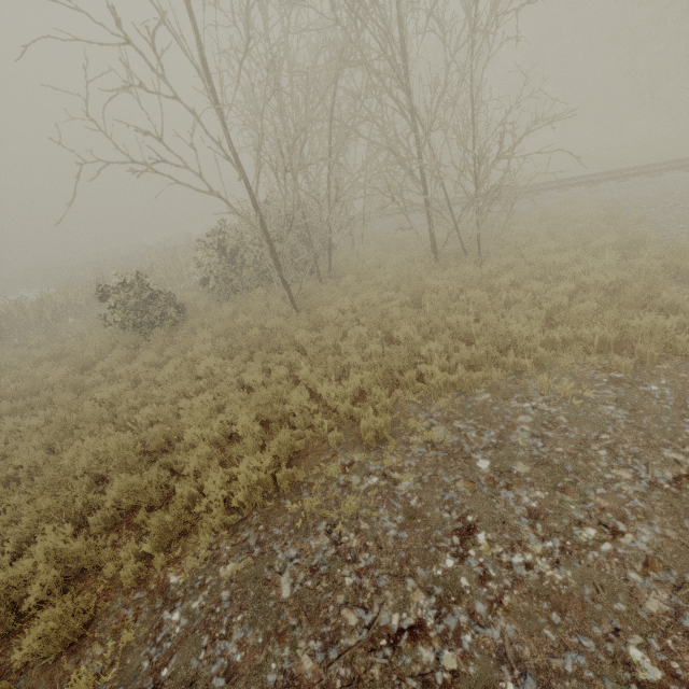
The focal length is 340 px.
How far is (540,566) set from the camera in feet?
11.4

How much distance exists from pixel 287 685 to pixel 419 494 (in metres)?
2.32

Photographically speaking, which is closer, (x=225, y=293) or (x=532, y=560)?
(x=532, y=560)

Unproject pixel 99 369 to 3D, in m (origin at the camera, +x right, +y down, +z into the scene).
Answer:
(-7.11, 0.73, 10.01)

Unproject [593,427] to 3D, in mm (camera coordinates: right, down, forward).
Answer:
(3462, 1159, 4785)

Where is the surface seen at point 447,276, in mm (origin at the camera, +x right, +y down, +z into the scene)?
(3022, -2009, 10125)

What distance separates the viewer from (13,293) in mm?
31875

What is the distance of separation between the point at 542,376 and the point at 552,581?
3.19 metres

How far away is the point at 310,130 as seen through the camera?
35.0ft

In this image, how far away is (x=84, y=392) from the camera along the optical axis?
866 centimetres

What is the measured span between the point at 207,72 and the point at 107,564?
31.6 feet

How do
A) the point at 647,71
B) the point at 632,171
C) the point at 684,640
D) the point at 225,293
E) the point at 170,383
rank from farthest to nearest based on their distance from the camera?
the point at 647,71 → the point at 632,171 → the point at 225,293 → the point at 170,383 → the point at 684,640

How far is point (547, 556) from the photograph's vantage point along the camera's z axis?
3547mm

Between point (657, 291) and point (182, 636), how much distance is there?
937 cm

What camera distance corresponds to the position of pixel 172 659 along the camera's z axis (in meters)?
3.50

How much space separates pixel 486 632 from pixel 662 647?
1345mm

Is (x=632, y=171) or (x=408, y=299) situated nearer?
(x=408, y=299)

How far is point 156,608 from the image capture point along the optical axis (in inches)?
157

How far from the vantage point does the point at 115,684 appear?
11.2 ft

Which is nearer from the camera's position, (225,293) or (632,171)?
(225,293)

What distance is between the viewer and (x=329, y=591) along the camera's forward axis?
3.72 m

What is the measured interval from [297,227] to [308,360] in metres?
7.56

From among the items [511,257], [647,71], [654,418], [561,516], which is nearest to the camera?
[561,516]
